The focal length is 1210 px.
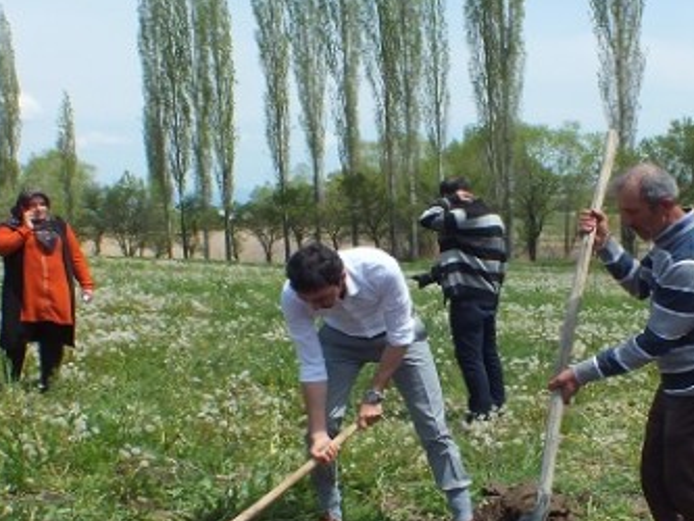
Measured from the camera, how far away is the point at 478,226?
9040mm

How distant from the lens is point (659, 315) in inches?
185

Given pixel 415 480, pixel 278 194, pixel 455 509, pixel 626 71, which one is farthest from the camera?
pixel 278 194

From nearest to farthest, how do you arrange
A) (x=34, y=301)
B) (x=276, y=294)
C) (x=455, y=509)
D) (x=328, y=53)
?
(x=455, y=509) → (x=34, y=301) → (x=276, y=294) → (x=328, y=53)

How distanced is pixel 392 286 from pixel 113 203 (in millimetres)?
76405

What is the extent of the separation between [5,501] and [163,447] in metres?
1.20

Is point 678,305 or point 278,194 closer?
point 678,305

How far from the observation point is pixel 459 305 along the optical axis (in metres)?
8.96

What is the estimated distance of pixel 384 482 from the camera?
6843 mm

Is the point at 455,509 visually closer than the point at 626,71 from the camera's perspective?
Yes

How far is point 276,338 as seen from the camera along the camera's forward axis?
537 inches

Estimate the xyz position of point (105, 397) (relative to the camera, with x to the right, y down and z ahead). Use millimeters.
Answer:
(-1740, 998, 8957)

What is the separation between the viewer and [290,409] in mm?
9035

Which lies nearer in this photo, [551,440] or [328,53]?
[551,440]

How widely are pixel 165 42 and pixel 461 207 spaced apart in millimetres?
50414

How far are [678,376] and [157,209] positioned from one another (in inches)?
2756

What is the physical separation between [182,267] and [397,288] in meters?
28.1

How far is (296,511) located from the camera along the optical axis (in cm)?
625

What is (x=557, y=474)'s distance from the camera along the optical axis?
7.28 m

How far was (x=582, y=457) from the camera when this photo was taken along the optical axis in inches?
311

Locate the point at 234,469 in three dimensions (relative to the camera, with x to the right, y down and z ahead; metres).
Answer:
(-0.64, 1.20, 6.96)

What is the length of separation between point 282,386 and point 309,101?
46.8 metres

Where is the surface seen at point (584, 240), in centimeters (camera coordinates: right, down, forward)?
(112, -10, 565)
